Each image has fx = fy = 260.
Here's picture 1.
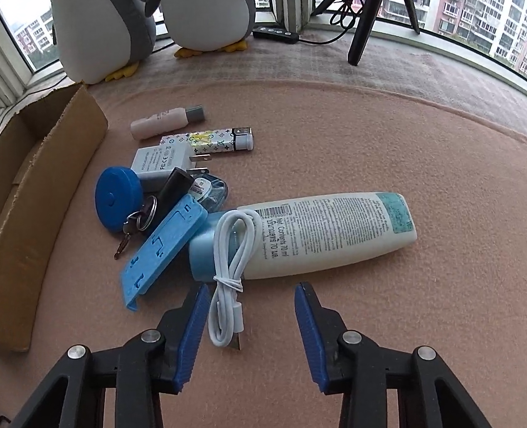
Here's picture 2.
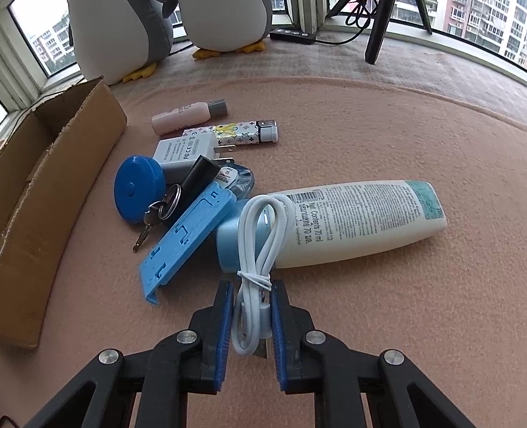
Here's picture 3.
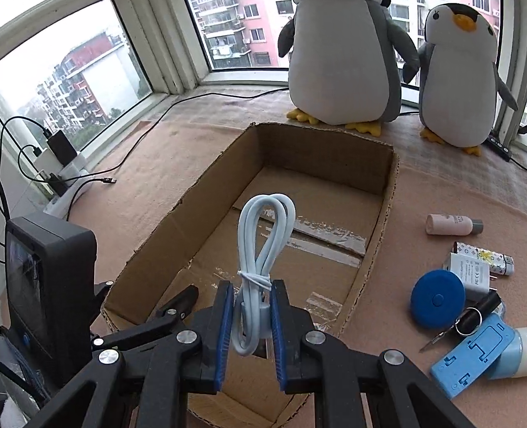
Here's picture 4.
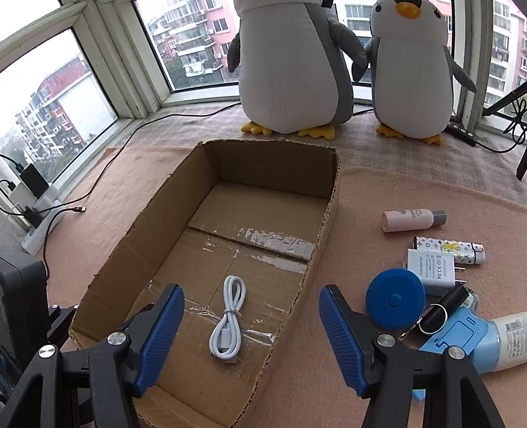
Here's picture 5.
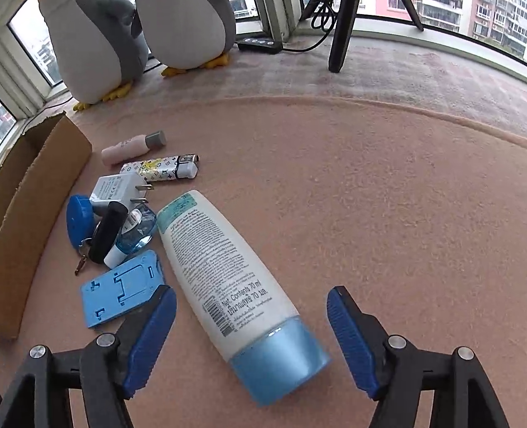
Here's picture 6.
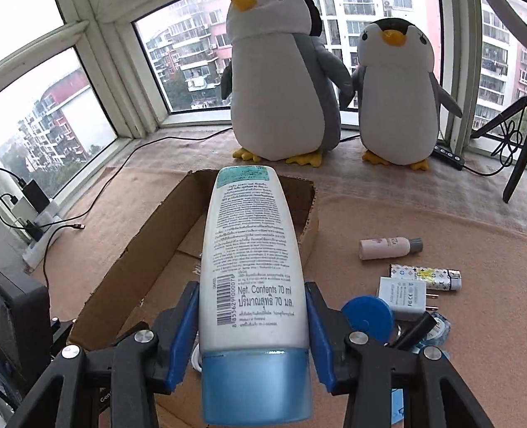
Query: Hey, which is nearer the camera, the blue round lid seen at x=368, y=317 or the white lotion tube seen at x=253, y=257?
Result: white lotion tube
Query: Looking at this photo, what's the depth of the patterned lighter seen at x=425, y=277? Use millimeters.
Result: 209
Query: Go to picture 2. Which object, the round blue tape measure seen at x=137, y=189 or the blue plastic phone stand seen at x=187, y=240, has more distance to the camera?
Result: round blue tape measure
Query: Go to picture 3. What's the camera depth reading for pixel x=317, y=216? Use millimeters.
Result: 259
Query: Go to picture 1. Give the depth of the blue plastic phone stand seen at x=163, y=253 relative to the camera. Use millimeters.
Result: 139
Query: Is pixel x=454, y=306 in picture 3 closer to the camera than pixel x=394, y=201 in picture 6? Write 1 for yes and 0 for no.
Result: 1
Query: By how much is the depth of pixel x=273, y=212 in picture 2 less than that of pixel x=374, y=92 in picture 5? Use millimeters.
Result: 94
